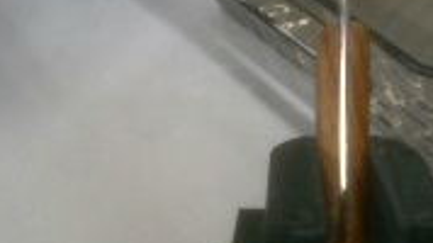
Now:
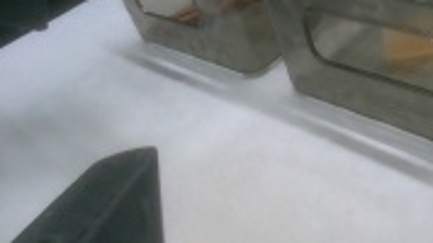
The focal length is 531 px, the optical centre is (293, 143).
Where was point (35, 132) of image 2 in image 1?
out of view
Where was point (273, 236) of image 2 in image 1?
[179, 216]
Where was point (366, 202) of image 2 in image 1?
hidden
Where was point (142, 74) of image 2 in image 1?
out of view
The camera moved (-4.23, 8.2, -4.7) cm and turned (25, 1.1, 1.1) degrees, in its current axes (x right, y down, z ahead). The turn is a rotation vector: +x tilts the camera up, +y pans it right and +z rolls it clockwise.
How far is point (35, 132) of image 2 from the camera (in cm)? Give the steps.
In image 1: out of view, so can't triangulate
Depth ≈ 36.4 cm
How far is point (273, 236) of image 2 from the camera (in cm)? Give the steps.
In image 1: (179, 216)
Lens distortion: small
Without the rotation = (179, 216) rotated by (-25, -1.1, -1.1) degrees = (151, 490)
Parallax in y = 490 - 236 = 254 px
Pixels from centre = 490 - 143 = 347 px
Depth = (focal length · move down - pixels from centre · move ahead) / parallax = (531 · 8.2 - 347 · (-4.7)) / 254 = (4354.2 - (-1630.9)) / 254 = 5985.1 / 254 = 23.6 cm
